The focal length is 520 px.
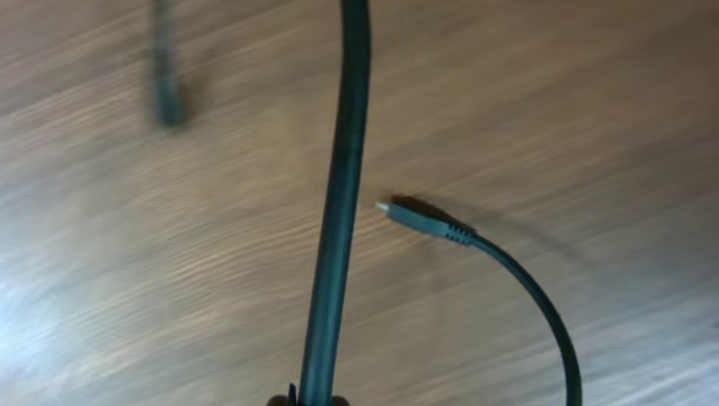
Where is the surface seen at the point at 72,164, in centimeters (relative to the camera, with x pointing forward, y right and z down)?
(26.4, -15.5, -2.1)

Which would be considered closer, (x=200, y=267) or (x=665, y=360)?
(x=200, y=267)

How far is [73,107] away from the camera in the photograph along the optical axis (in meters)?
0.265

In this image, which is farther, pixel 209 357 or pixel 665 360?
pixel 665 360

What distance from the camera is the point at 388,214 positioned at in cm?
27.6

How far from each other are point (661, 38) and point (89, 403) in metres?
0.366

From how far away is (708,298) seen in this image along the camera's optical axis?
29.2cm

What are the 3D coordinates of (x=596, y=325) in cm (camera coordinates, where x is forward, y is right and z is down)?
(28.6, 12.7, 6.7)

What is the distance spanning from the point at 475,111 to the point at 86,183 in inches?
8.37

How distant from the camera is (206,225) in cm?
27.0

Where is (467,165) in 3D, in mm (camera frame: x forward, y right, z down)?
(283, 57, -19)

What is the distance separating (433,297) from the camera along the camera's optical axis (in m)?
0.279

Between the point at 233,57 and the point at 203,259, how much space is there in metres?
0.109

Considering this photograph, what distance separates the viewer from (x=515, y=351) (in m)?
0.282

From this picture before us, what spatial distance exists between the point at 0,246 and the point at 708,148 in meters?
0.386

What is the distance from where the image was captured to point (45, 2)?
266 millimetres

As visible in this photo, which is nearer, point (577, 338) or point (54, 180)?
point (54, 180)

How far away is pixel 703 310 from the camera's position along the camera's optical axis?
0.957 ft

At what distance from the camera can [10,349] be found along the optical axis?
0.847 feet

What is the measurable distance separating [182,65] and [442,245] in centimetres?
16.9

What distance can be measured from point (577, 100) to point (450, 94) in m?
0.068
